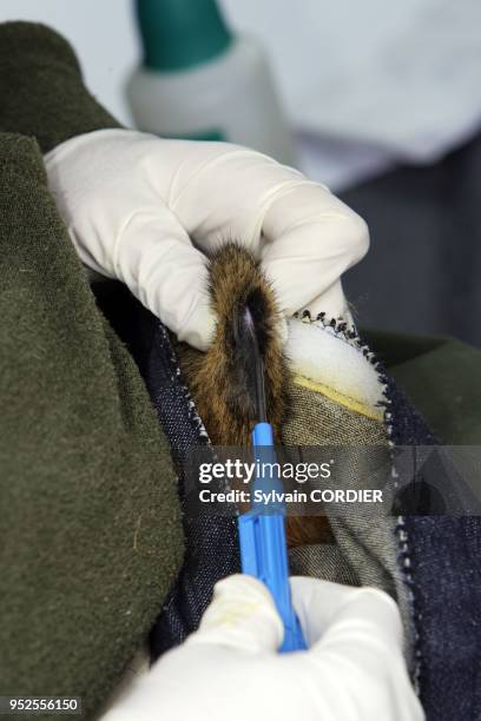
Can you tell how far the white latex glove at pixel column 192, row 217 is from the camera in millimetres?

555 mm

